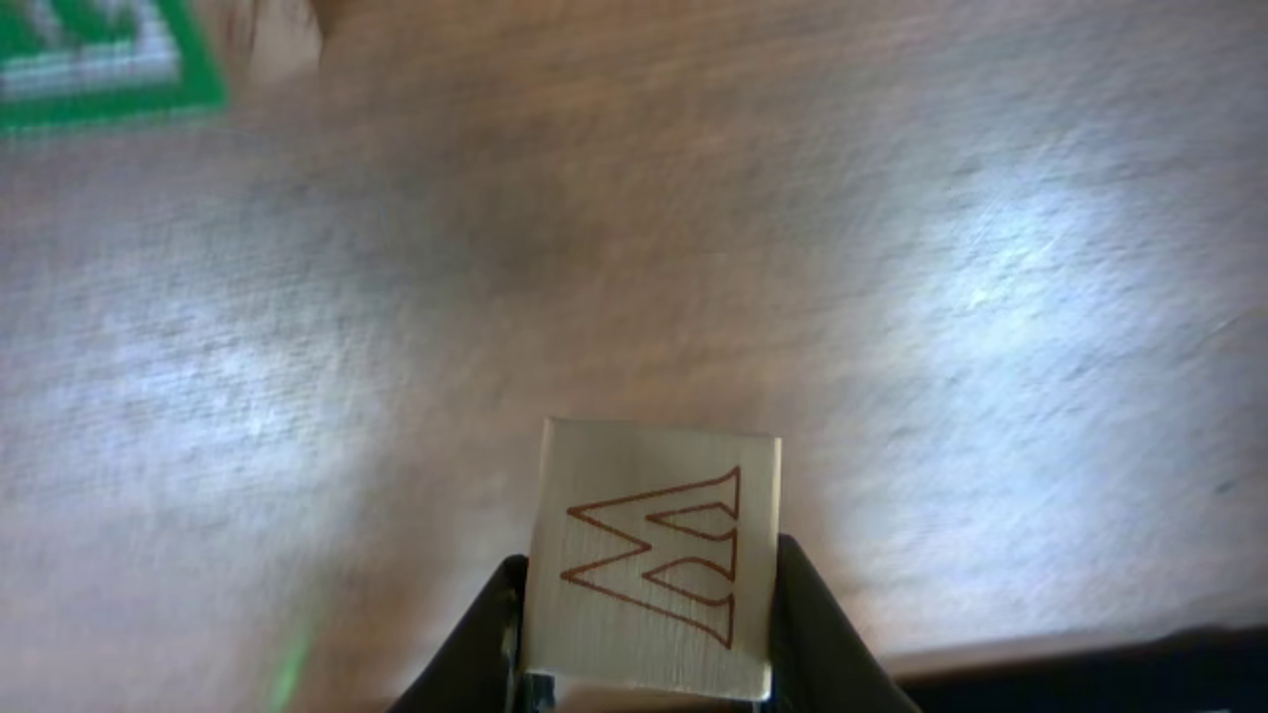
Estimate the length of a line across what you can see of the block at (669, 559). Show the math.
Actual size ≈ 3.1 cm
Edge pixels: (532, 547), (773, 569)
Size in pixels = √((773 − 532)² + (569 − 547)²) = 242 px
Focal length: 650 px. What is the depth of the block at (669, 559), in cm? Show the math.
Distance from the camera = focal length × actual size / size in pixels = 650 × 3.1 / 242 = 8.3 cm
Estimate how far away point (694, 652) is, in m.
0.079
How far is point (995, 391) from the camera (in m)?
0.146
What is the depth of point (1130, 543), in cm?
18.2
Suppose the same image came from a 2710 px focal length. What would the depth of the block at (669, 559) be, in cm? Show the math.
Distance from the camera = focal length × actual size / size in pixels = 2710 × 3.1 / 242 = 34.7 cm
